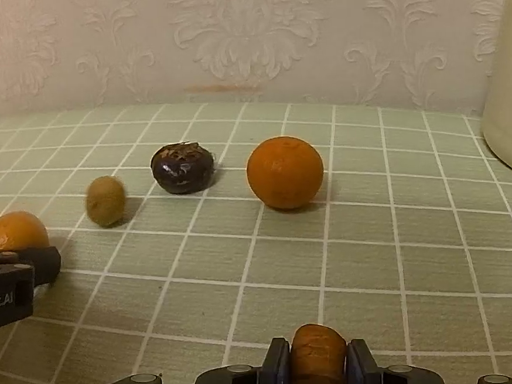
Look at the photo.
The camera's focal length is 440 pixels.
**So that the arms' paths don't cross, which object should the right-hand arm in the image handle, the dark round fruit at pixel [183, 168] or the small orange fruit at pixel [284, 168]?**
The small orange fruit

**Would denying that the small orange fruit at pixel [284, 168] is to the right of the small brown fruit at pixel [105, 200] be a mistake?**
Yes

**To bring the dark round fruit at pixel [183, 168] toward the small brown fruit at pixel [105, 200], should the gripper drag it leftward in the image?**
Yes

